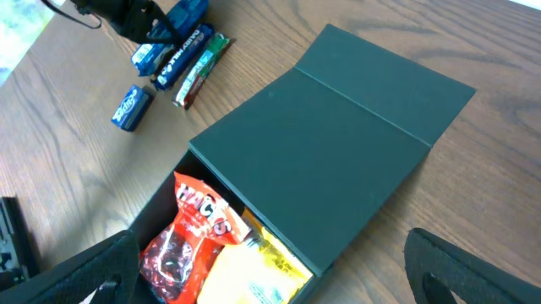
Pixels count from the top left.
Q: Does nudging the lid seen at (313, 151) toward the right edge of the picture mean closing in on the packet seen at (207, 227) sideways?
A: No.
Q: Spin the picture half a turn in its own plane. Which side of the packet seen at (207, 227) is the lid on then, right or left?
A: Left.
